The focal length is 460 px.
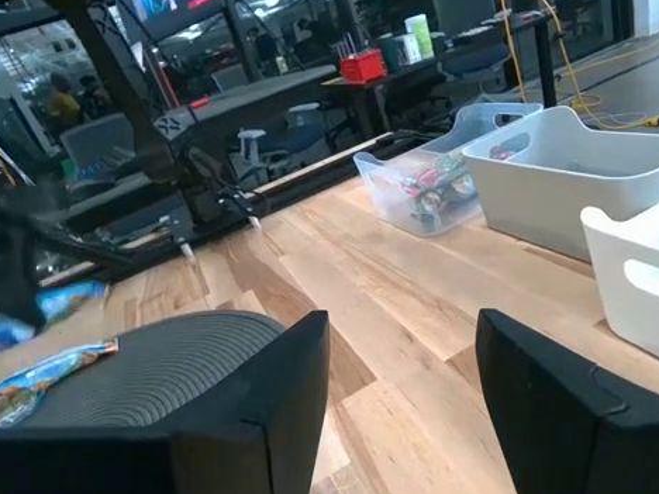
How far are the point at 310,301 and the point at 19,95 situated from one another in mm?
3636

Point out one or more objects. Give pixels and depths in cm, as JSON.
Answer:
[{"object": "brown-orange bar", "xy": [35, 382], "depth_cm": 43.8}]

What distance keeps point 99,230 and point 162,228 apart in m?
0.290

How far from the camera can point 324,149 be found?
3554 millimetres

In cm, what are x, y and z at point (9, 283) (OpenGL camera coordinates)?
(-28.2, -3.2, -42.1)

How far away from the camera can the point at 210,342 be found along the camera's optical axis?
0.432m

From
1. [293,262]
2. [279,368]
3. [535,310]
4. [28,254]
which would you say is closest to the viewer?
[279,368]

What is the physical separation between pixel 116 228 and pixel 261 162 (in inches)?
97.02

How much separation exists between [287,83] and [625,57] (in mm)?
3971

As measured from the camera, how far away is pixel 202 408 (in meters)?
0.063

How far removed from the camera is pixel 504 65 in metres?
3.613

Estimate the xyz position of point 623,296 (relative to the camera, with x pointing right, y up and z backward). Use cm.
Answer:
(17.0, -2.9, -25.3)

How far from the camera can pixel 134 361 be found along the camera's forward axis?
0.445 m

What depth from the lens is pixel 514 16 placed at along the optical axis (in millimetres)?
2691

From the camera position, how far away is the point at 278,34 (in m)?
3.377

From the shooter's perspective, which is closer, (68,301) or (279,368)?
(279,368)

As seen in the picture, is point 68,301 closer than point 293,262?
No

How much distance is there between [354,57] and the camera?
2376 mm
